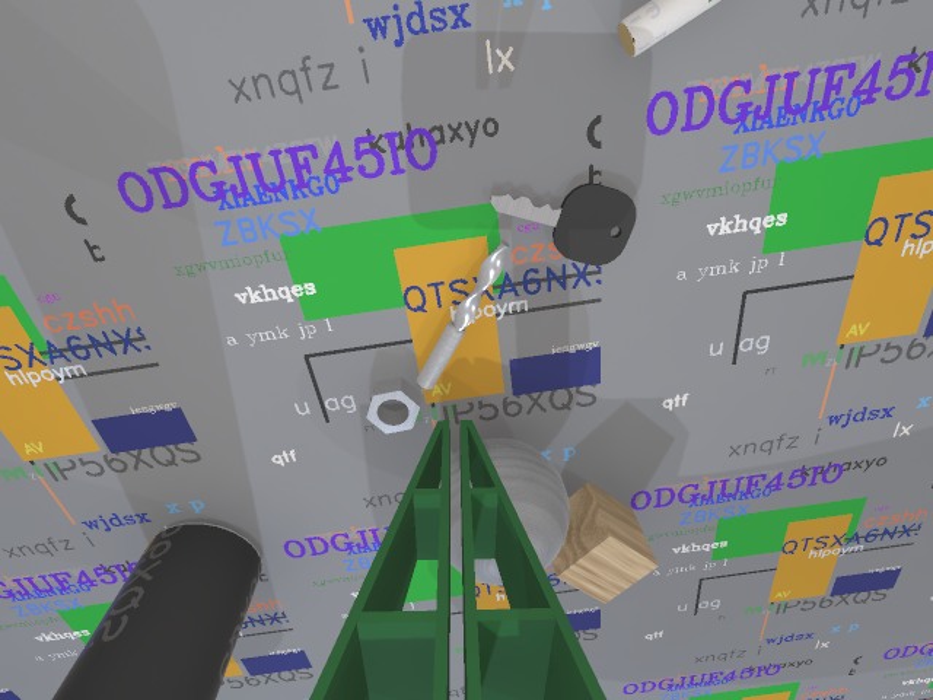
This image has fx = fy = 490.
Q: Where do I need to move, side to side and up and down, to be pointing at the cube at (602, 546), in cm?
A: 6.2 centimeters right, then 8.2 centimeters down
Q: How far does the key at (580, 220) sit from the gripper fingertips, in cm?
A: 8.9 centimeters
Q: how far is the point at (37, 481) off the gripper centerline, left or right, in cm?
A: 18.5 centimeters left
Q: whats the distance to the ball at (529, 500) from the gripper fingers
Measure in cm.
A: 5.1 centimeters
